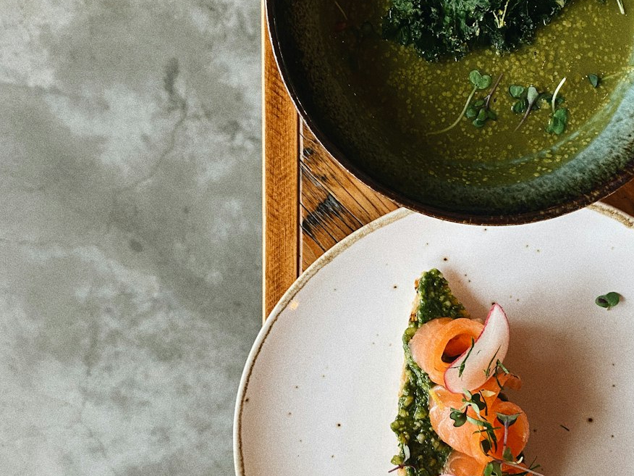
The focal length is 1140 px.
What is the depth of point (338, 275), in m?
0.590
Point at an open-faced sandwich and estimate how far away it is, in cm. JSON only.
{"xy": [462, 451], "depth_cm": 58.0}
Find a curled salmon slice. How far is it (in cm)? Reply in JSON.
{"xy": [478, 426], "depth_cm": 57.1}
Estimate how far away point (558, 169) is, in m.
0.540
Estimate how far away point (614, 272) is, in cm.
58.7
